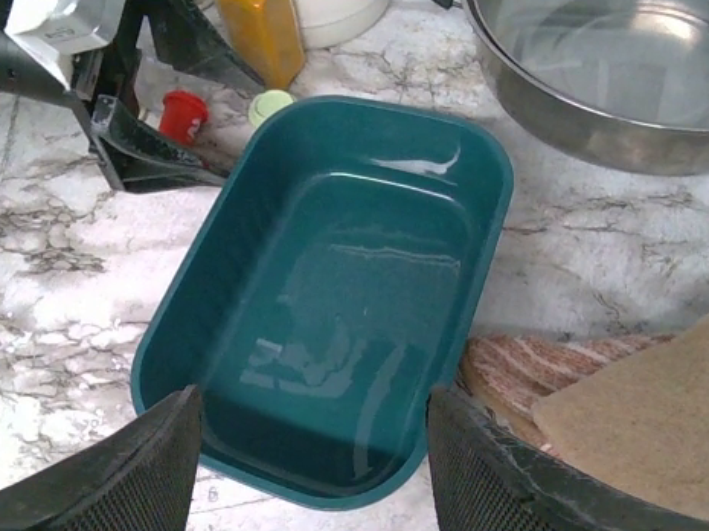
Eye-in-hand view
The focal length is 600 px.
Prompt: Does the right half of the photo contain less or more of the tan felt cloth at (692, 423) than the left half?
Response: More.

Prompt: Should the camera pan right to bring the tan felt cloth at (692, 423) to the centre of the shot?
Response: Yes.

